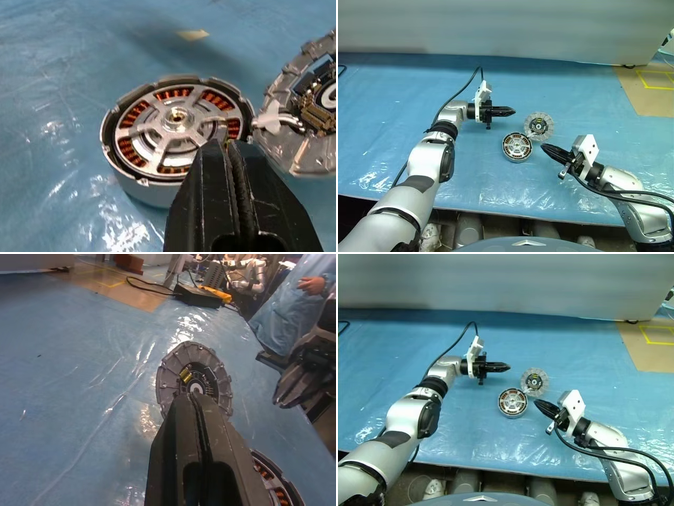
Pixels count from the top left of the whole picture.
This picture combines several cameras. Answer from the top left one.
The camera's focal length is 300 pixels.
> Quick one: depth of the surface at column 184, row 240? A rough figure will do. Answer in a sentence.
The surface at column 184, row 240 sits 61 millimeters from the camera.
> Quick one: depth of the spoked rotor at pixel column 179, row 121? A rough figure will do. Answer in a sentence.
The spoked rotor at pixel column 179, row 121 sits 184 millimeters from the camera.
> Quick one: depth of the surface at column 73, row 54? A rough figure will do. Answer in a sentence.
The surface at column 73, row 54 sits 330 millimeters from the camera.
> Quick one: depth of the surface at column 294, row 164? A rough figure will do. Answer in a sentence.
The surface at column 294, row 164 sits 128 millimeters from the camera.
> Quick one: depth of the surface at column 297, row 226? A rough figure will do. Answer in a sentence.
The surface at column 297, row 226 sits 61 millimeters from the camera.
